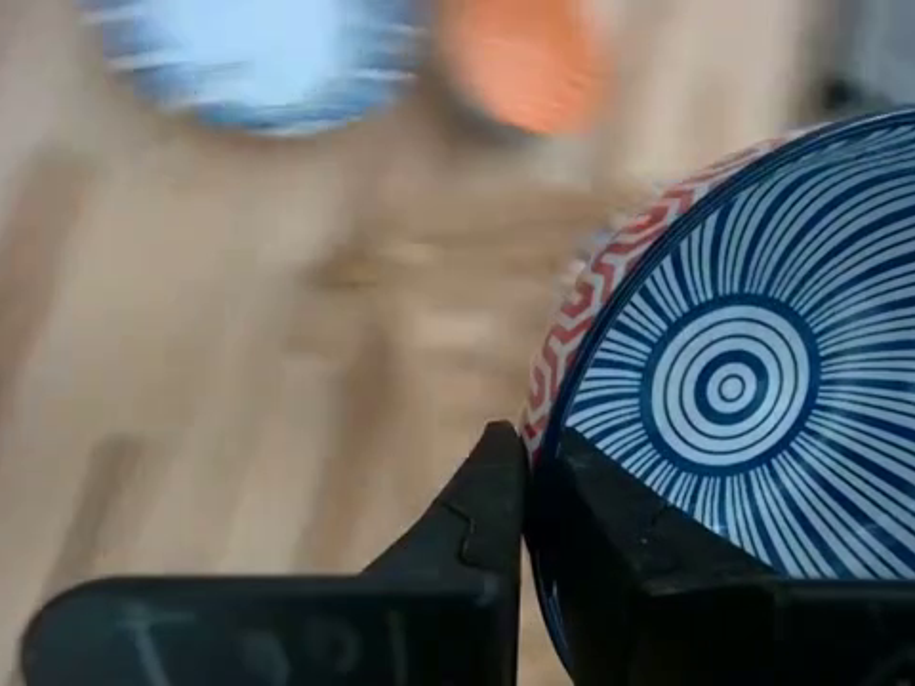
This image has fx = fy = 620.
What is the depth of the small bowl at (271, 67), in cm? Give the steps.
True size ≈ 17.6 cm
Edges: (113, 68), (412, 68)
Apparent size = 412 - 113 = 299 px
Distance from the camera = focal length × true size / apparent size = 620 × 17.6 / 299 = 36.5 cm
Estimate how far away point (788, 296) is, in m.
0.132
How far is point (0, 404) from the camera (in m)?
0.303
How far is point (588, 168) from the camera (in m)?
0.486
